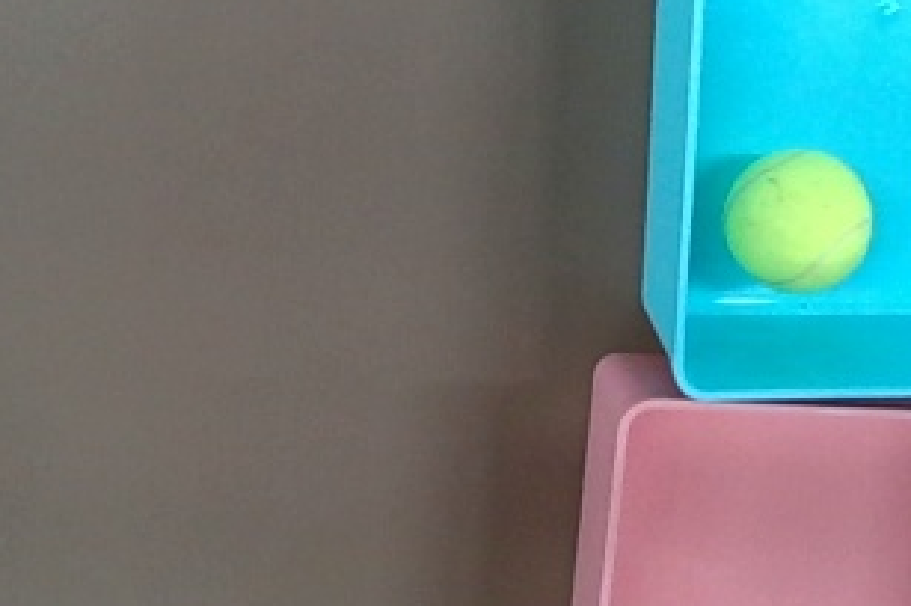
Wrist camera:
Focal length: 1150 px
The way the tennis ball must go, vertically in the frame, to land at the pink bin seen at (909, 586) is down.
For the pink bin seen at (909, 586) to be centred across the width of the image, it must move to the left.
